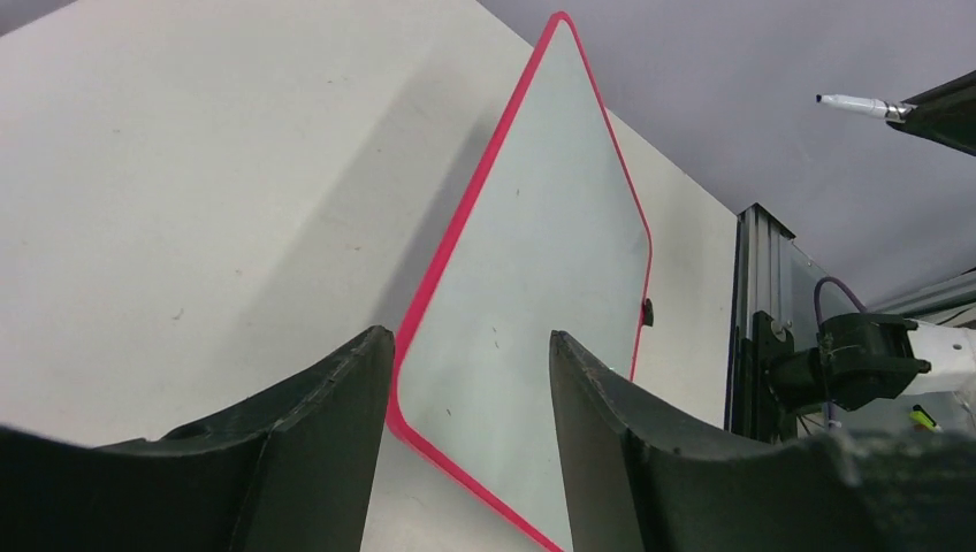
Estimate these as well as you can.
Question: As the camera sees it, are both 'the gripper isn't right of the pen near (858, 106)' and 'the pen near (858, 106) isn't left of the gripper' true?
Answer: yes

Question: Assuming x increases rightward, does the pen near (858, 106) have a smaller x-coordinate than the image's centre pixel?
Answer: no

